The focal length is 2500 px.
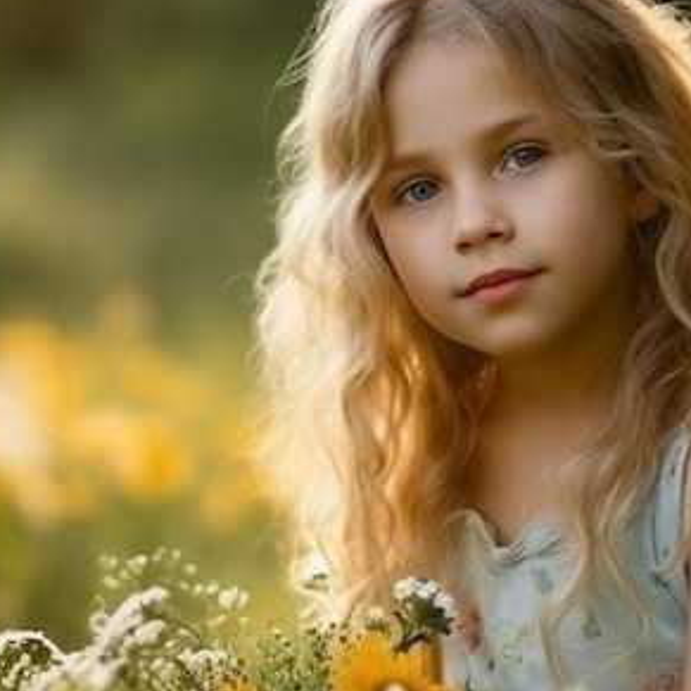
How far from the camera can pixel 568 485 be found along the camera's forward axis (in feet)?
9.45

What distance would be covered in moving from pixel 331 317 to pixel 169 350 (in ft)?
19.3

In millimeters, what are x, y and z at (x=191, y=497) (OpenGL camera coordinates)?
(-369, -364, -5973)

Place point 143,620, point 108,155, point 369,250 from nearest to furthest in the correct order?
point 143,620 < point 369,250 < point 108,155

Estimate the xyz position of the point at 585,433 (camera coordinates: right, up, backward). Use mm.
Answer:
(284, -104, -2952)

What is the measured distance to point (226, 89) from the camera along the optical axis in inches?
683

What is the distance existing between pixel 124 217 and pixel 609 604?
10.7 metres

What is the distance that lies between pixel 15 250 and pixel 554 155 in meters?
9.35

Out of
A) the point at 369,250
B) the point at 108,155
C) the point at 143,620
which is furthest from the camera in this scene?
the point at 108,155

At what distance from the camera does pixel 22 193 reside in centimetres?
1396

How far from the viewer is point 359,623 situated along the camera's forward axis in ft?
10.0

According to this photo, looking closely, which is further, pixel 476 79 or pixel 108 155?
pixel 108 155

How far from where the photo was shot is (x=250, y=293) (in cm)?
933

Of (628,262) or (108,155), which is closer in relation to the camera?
(628,262)

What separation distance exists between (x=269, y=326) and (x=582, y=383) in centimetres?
56

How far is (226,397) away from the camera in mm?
7401

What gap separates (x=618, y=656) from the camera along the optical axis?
2822mm

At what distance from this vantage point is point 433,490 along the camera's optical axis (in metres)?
3.09

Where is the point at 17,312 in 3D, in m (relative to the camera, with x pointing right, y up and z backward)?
(-1.41, 0.14, -10.80)

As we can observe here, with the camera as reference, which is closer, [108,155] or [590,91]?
[590,91]

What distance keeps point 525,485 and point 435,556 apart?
0.49 ft

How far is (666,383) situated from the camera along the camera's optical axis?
2.91 meters

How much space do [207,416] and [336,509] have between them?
12.3 ft
